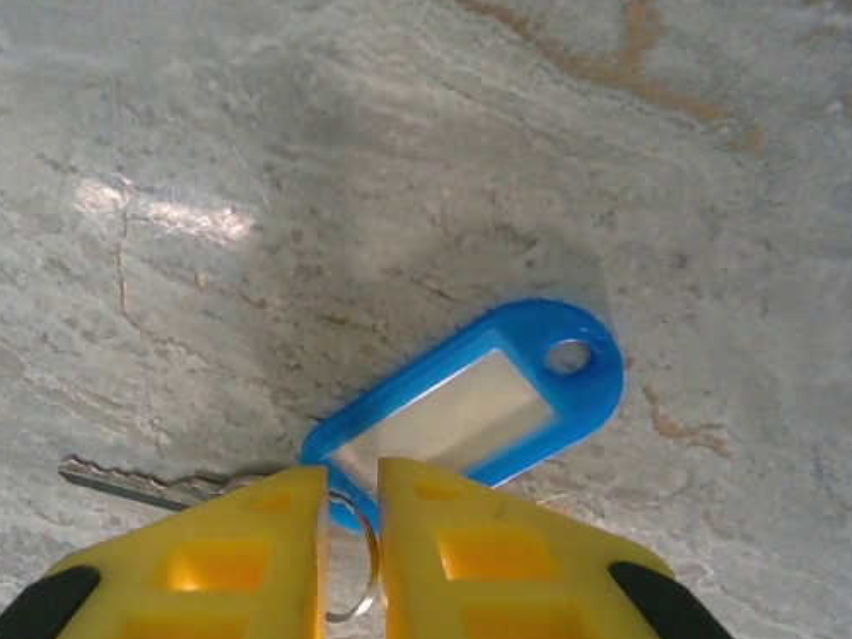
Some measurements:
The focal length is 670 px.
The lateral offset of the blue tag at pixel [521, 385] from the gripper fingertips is 21 mm right.
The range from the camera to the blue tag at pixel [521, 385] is 86 mm.
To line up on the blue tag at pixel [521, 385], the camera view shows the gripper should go up.
